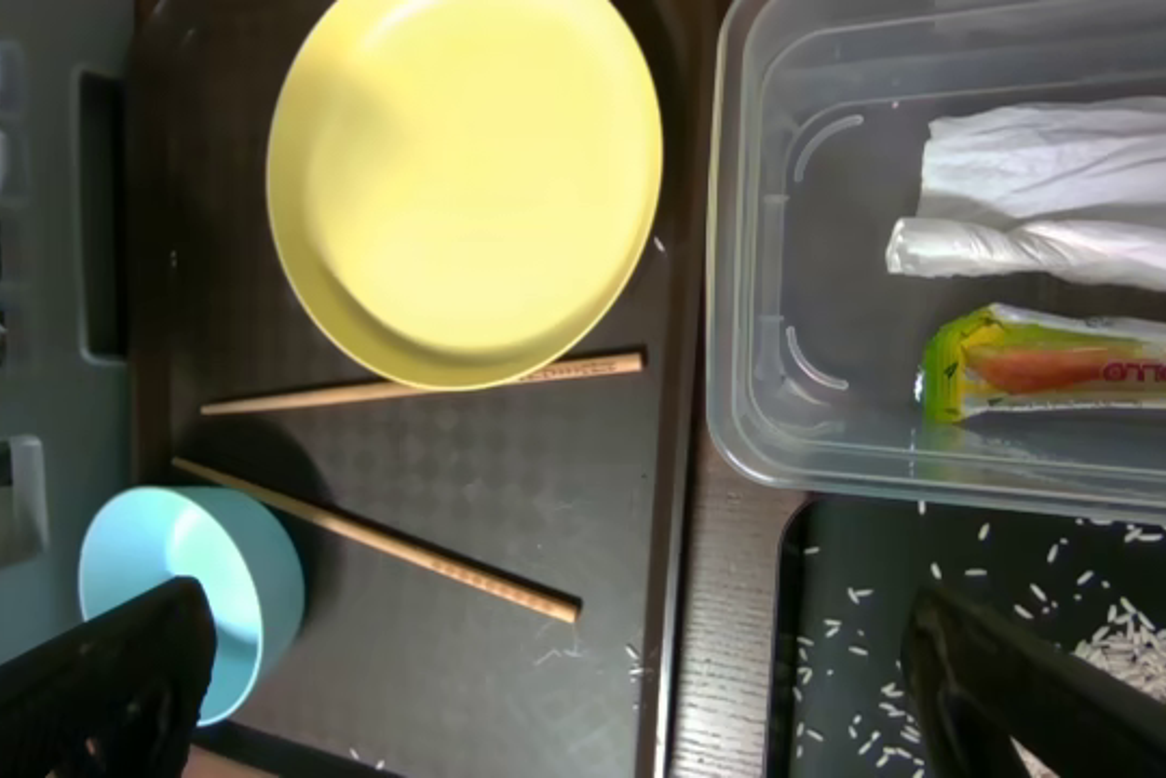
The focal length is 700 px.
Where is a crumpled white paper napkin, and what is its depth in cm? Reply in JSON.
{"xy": [1095, 195], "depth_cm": 22.2}
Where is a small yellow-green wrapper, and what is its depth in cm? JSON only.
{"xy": [1085, 370], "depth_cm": 22.4}
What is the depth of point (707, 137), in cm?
27.5
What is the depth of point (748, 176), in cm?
27.0
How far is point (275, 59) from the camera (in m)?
0.341
